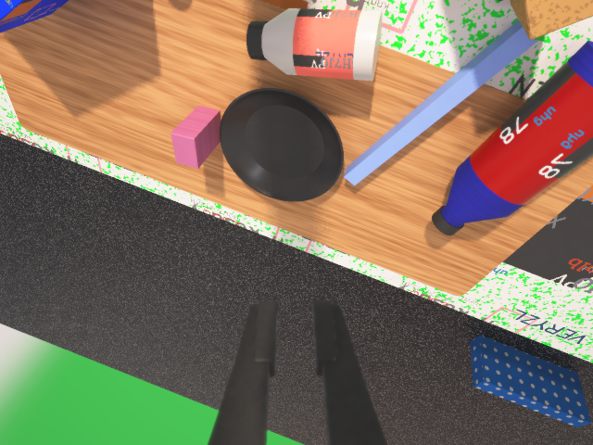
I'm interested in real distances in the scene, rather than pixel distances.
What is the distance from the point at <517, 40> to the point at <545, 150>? 84 millimeters.
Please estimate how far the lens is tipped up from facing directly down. 47°.
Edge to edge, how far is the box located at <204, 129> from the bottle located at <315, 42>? 90 millimeters.
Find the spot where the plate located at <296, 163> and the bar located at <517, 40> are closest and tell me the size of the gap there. 5 millimeters.
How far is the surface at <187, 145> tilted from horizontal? 0°.
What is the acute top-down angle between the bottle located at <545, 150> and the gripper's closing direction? 66°.
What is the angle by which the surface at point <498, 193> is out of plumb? 78°.
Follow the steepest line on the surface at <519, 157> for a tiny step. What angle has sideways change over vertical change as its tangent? 56°.
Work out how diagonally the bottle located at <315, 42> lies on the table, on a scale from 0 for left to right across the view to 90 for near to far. 2°.
